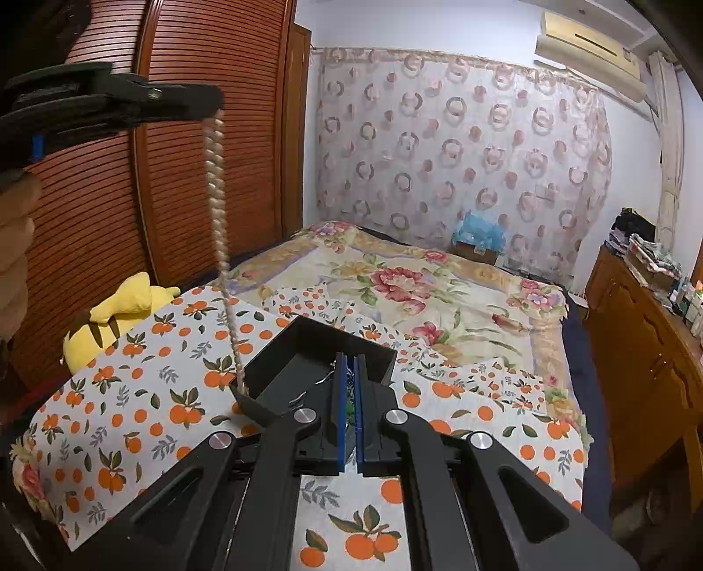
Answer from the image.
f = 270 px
more distant: point 373,110 or point 285,306: Point 373,110.
more distant: point 278,337 or point 375,388: Point 278,337.
more distant: point 390,308 or point 483,369: Point 390,308.
point 505,284 range from camera: 112 cm.
